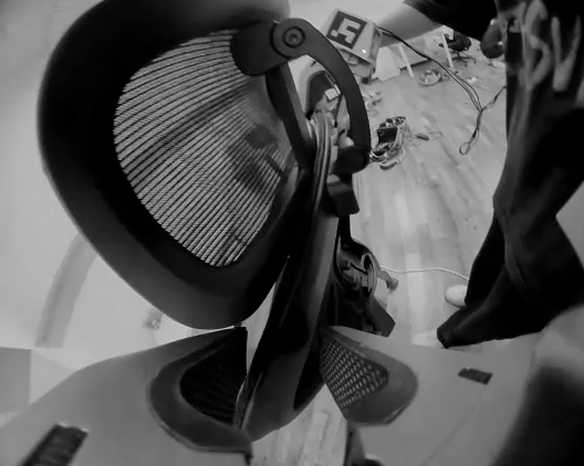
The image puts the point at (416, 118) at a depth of 159 centimetres.
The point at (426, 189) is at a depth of 114 centimetres.
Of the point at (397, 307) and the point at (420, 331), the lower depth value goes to the point at (420, 331).
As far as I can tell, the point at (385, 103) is 217 centimetres from the camera.
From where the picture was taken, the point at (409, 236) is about 104 centimetres away.
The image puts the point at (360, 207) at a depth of 145 centimetres.
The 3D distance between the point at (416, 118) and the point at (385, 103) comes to 91 centimetres.
